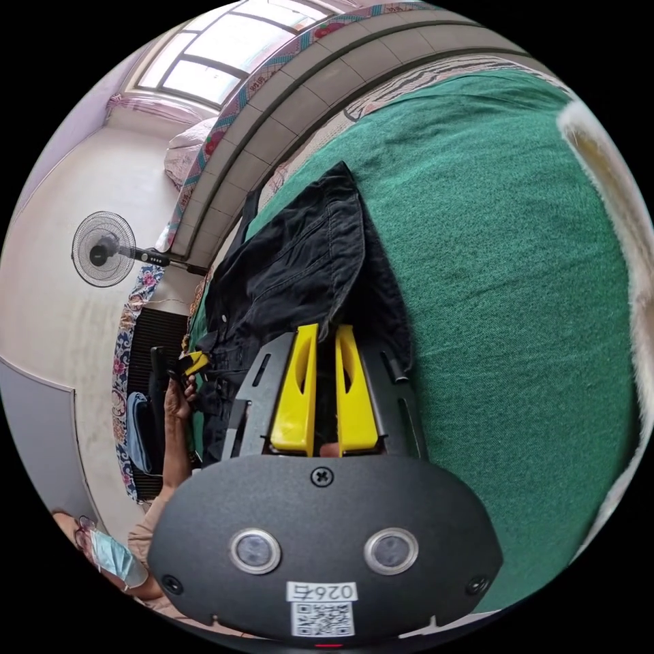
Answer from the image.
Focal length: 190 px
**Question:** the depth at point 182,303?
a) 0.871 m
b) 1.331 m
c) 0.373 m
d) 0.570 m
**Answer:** b

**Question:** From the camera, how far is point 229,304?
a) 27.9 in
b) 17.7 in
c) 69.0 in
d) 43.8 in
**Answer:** b

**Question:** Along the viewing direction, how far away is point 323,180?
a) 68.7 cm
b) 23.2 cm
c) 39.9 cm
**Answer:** b

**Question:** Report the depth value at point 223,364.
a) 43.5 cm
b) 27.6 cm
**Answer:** a

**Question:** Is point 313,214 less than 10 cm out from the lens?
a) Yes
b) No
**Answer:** b

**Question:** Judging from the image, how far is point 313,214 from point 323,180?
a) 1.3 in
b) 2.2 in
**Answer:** b

